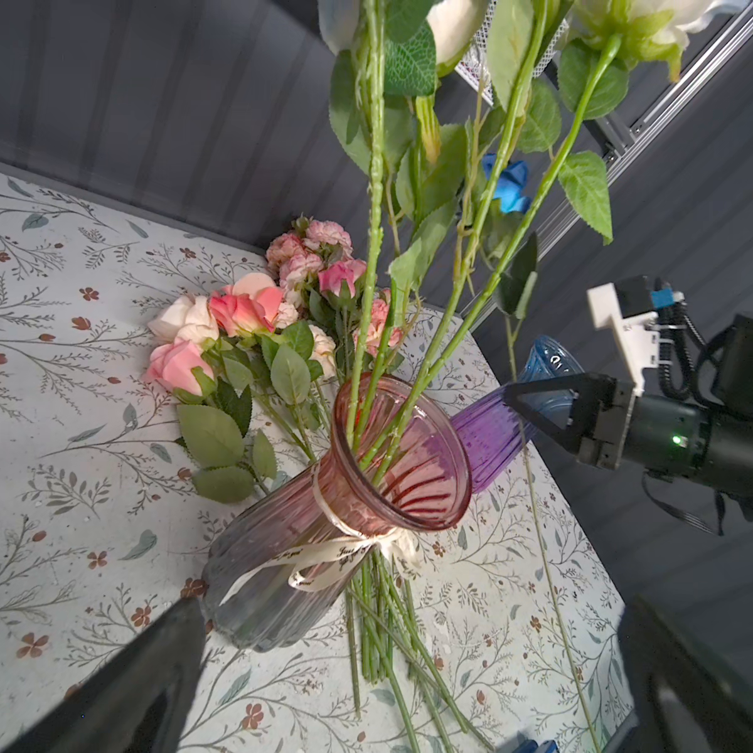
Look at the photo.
**Question:** Relative to the gripper in the camera image, which side does the vase @ (263, 615) occupy, right or left?
**Answer:** Left

**Question:** Drag the vase @ (263, 615) horizontally toward the nearest side edge of the frame. Which of its sides is at the back, right or left?
**Answer:** Right

